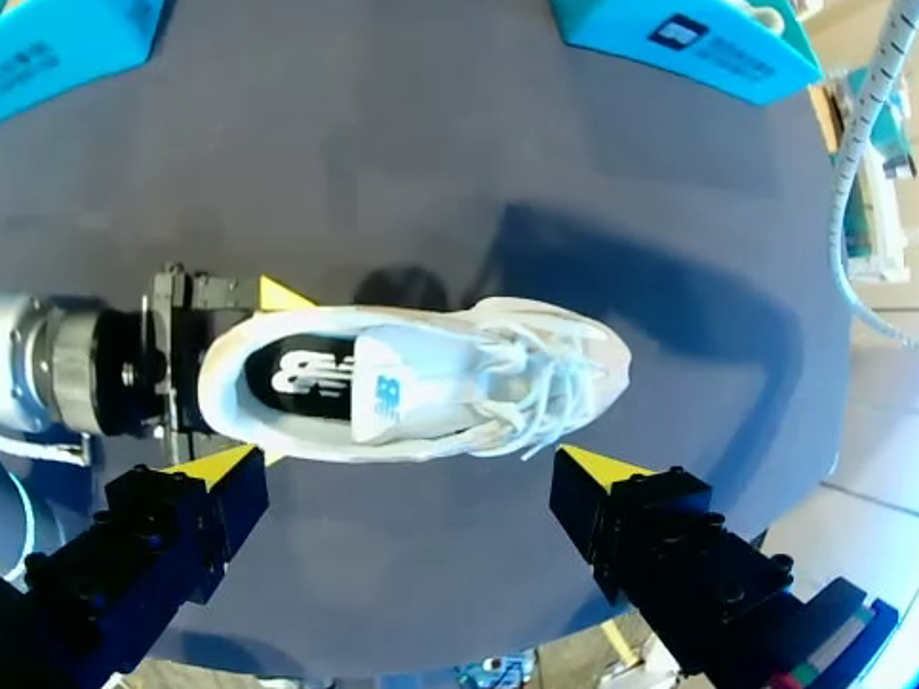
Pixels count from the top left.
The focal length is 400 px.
> To grasp the tongue @ (x=415, y=379), what opening width is needed (centimetres)? No need to be exact. Reply in plain English.
Approximately 7 cm.
> In the real world, how wide is the white sneaker @ (x=453, y=366) (centimetres)? No need to be exact. Reply in plain English.
8 cm
